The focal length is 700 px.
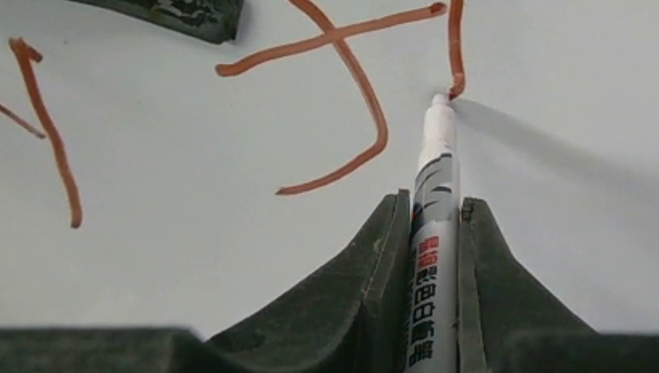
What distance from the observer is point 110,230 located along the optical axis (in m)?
0.228

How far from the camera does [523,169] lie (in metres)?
0.196

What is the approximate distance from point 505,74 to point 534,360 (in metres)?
0.155

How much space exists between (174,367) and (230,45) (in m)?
0.157

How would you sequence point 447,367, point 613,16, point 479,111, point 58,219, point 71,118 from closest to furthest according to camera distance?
1. point 447,367
2. point 613,16
3. point 479,111
4. point 71,118
5. point 58,219

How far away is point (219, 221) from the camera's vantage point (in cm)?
22.0

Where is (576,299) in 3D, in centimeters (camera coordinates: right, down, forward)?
(8.1, 3.8, 22.2)

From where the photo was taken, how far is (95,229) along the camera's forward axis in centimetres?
22.8

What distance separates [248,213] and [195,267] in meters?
0.029

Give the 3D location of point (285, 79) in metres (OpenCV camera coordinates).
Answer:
(-0.011, -0.029, 0.190)

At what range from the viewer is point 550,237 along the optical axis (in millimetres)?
209

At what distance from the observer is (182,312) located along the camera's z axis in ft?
0.805

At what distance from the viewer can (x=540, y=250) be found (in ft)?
0.694

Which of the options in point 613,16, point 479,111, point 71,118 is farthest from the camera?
point 71,118

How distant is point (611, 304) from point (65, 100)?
0.176 meters

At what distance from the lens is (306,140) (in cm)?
20.0

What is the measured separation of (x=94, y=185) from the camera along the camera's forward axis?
21.9 centimetres

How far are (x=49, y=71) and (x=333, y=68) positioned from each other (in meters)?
0.076

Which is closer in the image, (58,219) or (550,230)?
(550,230)

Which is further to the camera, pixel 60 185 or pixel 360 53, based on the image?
pixel 60 185

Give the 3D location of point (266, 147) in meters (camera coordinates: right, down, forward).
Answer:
(-0.017, -0.011, 0.203)

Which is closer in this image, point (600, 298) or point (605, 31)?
point (605, 31)
